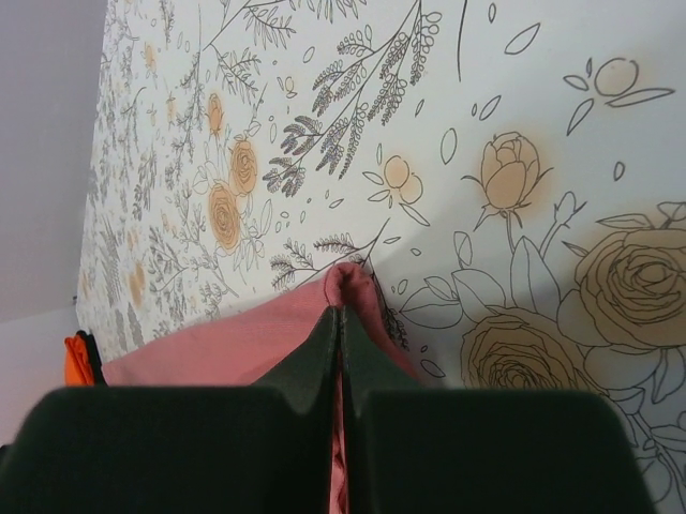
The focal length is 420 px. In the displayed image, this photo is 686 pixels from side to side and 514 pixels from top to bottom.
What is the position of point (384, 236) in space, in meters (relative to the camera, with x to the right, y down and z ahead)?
(0.014, -0.009, 0.144)

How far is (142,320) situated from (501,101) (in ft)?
1.440

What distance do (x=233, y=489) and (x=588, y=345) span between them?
95 millimetres

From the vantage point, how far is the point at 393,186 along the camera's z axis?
5.38 inches

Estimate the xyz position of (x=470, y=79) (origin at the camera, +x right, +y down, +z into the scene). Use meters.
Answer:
(0.033, -0.048, 0.109)

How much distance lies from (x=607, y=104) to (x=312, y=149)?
0.104 meters

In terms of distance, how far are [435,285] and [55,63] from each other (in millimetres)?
457

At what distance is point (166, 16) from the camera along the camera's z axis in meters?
0.253

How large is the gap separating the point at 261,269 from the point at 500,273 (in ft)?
0.442

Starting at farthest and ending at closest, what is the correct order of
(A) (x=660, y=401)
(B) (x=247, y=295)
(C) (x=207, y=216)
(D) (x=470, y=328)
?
(C) (x=207, y=216)
(B) (x=247, y=295)
(D) (x=470, y=328)
(A) (x=660, y=401)

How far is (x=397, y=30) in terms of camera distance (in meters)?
0.124

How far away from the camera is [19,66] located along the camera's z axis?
39.1 centimetres

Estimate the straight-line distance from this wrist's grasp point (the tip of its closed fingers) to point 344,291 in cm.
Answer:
0.9

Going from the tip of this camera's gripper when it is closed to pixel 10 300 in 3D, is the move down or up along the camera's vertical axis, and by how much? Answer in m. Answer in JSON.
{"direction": "down", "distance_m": 0.057}

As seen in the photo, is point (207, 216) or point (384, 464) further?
point (207, 216)

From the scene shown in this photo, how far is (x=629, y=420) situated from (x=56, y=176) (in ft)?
2.153

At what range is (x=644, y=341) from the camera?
3.52 inches

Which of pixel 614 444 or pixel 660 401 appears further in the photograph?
pixel 660 401

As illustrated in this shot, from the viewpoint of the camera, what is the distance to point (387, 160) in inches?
5.38

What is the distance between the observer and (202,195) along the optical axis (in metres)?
0.260

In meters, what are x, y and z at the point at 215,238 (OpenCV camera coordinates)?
(-0.077, -0.014, 0.255)

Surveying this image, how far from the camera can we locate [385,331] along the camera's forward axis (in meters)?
0.149

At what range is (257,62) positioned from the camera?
18.5 cm

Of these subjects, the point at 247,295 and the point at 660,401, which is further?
the point at 247,295

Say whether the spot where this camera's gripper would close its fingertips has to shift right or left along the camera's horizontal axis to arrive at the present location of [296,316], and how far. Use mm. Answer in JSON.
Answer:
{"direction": "left", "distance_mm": 20}

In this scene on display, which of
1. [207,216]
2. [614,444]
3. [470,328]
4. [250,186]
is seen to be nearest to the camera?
[614,444]

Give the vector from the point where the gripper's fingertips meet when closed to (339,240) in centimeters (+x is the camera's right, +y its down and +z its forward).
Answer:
(0.0, -2.7, 1.4)
